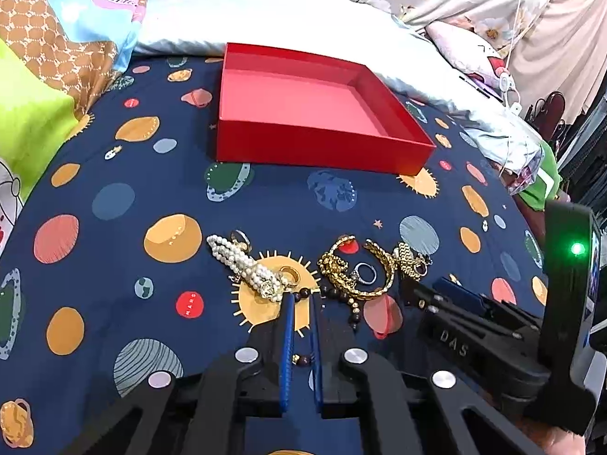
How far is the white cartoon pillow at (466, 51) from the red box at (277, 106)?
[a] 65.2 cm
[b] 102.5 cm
[b] 102.5 cm
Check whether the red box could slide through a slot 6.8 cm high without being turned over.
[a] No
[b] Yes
[b] Yes
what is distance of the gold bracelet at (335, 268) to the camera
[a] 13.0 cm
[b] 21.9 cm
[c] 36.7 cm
[b] 21.9 cm
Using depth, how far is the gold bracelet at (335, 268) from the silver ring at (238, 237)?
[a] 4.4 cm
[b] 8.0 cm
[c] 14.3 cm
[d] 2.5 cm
[b] 8.0 cm
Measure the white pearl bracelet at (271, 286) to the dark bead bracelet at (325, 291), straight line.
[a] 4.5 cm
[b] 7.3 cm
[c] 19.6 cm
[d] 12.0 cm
[a] 4.5 cm
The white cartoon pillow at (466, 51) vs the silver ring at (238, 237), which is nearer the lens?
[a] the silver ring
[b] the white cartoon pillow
[a] the silver ring
